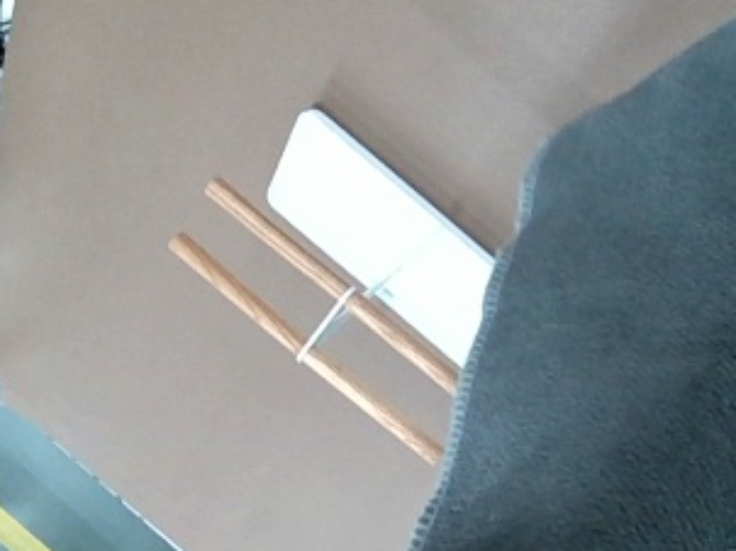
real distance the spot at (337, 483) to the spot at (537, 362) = 0.757 m.
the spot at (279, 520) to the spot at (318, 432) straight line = 0.178 m.
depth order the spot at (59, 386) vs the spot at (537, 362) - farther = The spot at (59, 386).
